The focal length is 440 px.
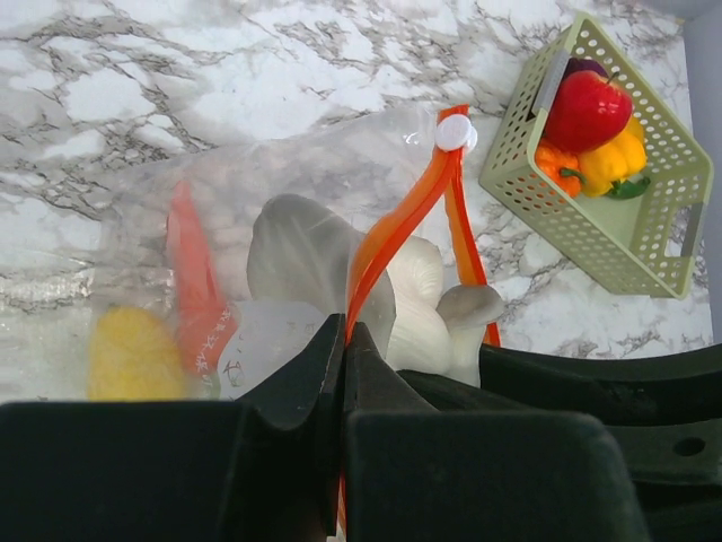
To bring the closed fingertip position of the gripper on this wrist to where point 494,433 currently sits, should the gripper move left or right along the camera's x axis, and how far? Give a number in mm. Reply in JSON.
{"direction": "right", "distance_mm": 16}

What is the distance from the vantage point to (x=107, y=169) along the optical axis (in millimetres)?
323

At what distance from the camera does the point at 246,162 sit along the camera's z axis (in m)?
0.371

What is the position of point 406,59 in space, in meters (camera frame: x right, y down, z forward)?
(0.044, -0.225, 0.457)

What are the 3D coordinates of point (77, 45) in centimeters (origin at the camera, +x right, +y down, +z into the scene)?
(-20.9, -16.8, 31.9)

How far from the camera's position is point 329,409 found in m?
0.079

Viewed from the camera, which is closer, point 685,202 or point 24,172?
point 24,172

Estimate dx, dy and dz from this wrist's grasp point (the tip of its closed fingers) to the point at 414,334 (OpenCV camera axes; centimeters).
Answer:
(2.6, 0.4, 2.1)

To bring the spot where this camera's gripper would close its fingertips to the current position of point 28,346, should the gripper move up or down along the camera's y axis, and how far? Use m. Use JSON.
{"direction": "down", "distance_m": 0.028}

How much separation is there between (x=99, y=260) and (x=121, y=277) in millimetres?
18

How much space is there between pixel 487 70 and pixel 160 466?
565 mm

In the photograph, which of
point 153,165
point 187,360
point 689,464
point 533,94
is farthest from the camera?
point 533,94

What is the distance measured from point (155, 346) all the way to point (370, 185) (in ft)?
0.780

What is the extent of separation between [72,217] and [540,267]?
47.4 cm

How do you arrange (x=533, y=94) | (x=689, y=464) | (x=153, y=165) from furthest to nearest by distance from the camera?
1. (x=533, y=94)
2. (x=153, y=165)
3. (x=689, y=464)

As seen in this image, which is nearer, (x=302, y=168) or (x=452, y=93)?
(x=302, y=168)

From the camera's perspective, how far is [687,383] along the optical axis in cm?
14.7

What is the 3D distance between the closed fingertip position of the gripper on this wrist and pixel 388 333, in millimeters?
15

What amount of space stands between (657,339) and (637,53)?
429 mm

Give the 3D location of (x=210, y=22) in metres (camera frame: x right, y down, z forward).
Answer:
(-0.128, -0.212, 0.365)

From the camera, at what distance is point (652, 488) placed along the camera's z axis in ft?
0.394

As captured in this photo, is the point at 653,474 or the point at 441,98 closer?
the point at 653,474

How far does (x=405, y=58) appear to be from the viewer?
1.496 ft

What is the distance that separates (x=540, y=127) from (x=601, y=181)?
121mm

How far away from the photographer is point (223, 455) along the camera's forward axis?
0.035 m

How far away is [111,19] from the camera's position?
13.00 inches

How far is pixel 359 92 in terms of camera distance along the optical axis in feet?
1.403
